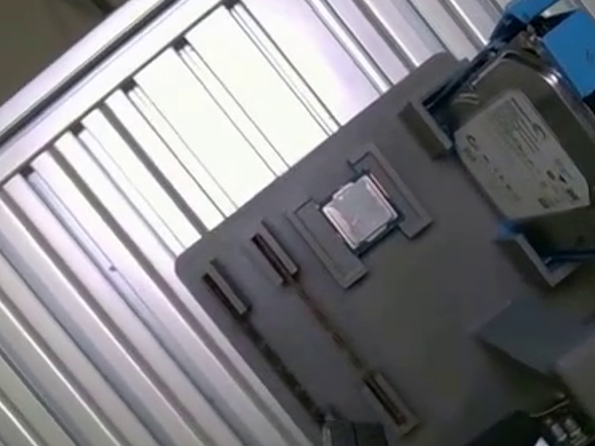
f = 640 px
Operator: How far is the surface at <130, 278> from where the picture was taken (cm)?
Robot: 38.0 cm
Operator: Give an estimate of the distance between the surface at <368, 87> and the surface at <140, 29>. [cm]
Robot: 13.9 cm
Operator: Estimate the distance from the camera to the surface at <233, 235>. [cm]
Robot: 37.1 cm
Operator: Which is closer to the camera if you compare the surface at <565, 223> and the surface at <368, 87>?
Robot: The surface at <565, 223>
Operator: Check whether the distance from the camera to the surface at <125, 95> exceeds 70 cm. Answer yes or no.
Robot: No
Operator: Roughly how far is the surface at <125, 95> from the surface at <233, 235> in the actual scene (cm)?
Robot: 10.5 cm
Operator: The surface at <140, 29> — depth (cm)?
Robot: 38.5 cm
